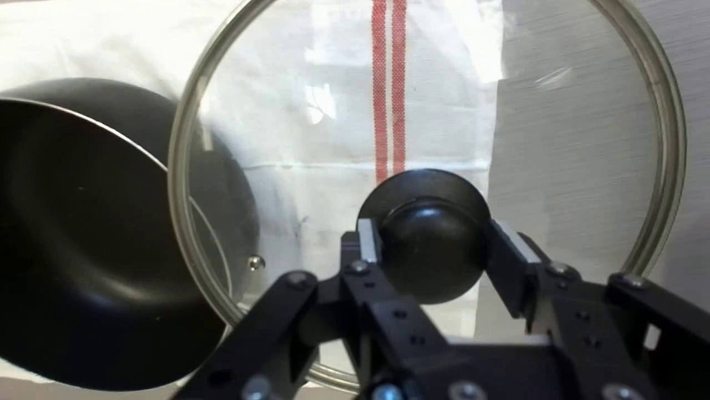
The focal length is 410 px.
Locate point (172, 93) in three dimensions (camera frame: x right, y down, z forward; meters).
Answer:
(-0.150, -0.089, 0.334)

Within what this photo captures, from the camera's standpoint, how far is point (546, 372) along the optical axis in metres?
0.088

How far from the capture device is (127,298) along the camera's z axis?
40.2 cm

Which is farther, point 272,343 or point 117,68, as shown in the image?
point 117,68

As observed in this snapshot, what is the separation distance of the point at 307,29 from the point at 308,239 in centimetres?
18.3

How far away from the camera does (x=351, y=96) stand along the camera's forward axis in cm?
32.4

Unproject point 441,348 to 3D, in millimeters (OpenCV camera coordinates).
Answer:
(18, 31, 86)

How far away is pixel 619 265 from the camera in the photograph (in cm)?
36.7

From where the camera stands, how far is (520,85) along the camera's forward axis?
12.18 inches

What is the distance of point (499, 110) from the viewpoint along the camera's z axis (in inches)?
12.59

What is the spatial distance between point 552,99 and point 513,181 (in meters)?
0.072

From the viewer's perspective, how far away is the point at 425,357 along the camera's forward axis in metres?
0.083

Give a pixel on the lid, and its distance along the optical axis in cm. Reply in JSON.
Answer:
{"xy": [311, 139], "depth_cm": 34.2}

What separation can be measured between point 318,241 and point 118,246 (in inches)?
7.61

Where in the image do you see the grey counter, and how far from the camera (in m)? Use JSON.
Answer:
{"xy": [679, 33], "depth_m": 0.279}

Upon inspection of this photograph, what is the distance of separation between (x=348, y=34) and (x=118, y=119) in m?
0.167

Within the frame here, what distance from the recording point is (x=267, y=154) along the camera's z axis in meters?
0.351

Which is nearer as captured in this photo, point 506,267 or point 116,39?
point 506,267

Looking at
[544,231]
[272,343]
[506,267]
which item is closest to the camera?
[272,343]
